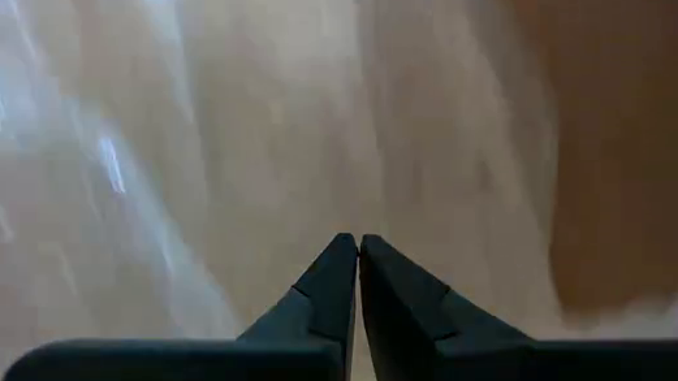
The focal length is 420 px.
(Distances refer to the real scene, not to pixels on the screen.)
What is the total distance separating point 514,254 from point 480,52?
73 millimetres

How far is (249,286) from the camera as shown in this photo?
0.431ft

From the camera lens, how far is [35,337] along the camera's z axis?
11.8 cm

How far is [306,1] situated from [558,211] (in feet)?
0.380

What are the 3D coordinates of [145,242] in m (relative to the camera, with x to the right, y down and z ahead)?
(-0.059, 0.016, 0.125)

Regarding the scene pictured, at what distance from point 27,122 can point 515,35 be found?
0.537 feet

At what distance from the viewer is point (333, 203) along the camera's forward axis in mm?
138

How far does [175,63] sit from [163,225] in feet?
0.166

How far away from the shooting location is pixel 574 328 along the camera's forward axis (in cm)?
15.5

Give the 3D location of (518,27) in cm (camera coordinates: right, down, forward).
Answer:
(6.5, -5.9, 15.4)

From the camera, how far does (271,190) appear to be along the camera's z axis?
0.440ft

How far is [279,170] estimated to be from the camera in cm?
13.5

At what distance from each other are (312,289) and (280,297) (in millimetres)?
64

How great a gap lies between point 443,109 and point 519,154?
0.108 feet

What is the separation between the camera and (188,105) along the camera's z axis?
0.425 feet

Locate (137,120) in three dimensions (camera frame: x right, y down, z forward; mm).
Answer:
(-62, -21, 126)

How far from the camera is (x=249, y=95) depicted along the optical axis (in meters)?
0.134

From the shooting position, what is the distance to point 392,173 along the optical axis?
143 mm
